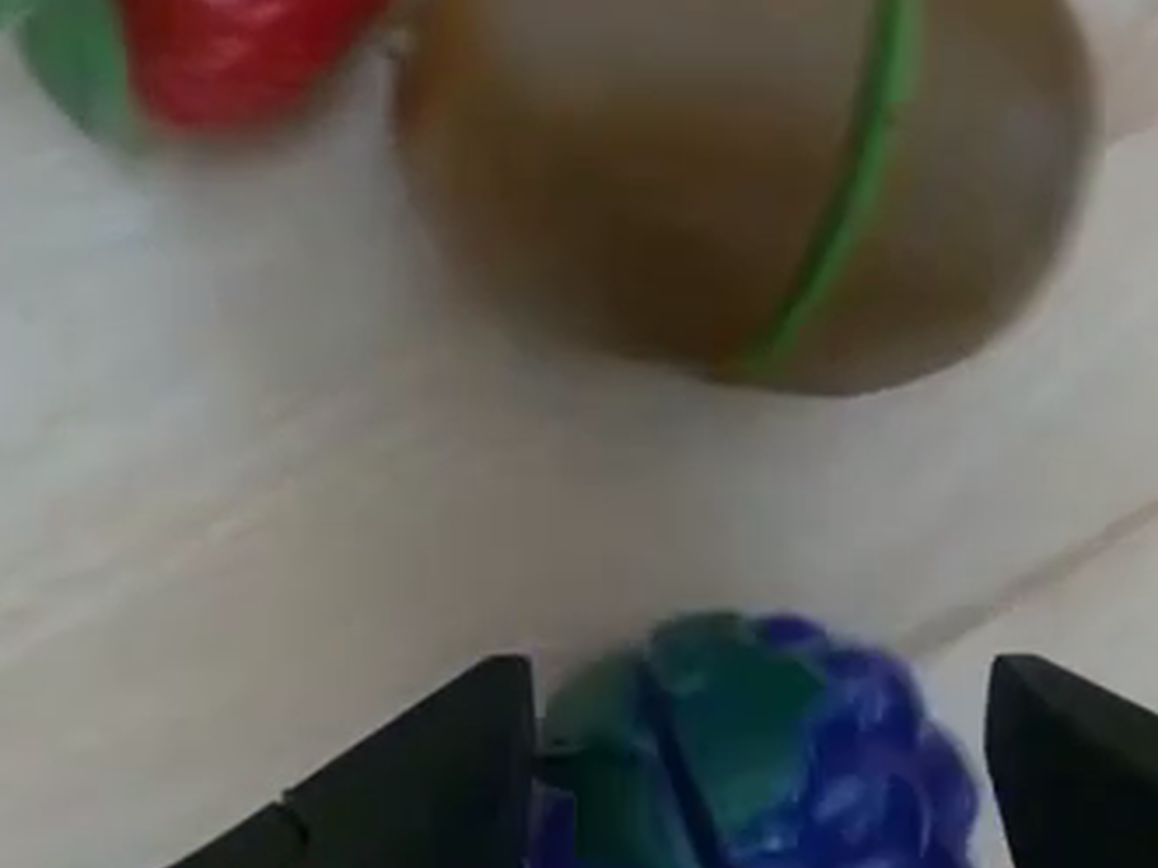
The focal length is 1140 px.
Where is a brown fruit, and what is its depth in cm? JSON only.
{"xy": [638, 71], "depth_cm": 8.7}
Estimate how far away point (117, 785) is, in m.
0.124
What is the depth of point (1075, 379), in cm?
14.7
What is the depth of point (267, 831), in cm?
7.0
